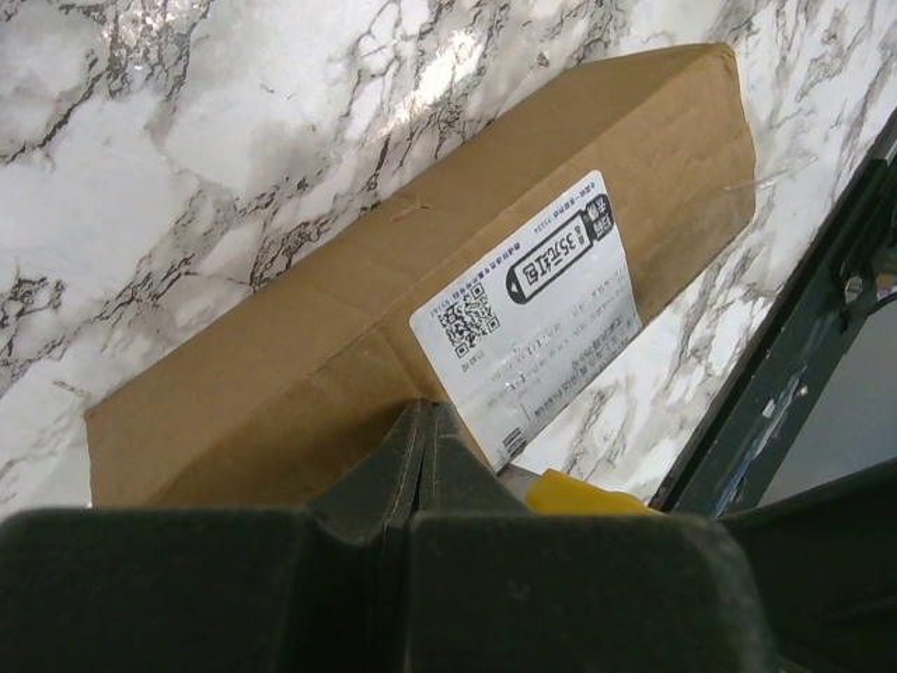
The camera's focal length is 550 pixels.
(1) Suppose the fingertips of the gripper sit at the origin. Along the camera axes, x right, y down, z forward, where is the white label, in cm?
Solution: [2.8, -2.4, 0.9]
